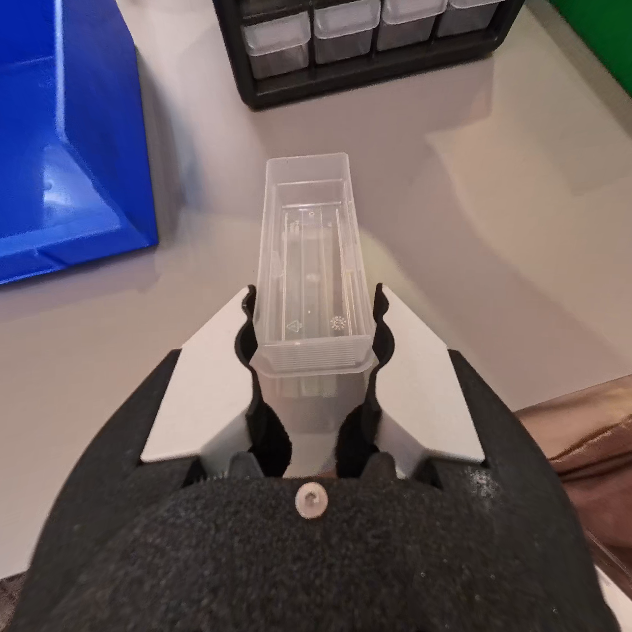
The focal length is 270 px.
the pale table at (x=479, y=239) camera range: 0.221 metres
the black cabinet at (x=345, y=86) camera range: 0.269 metres
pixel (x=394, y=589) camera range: 0.040 metres
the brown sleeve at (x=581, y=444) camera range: 0.214 metres
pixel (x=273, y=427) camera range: 0.185 metres
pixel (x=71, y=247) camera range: 0.182 metres
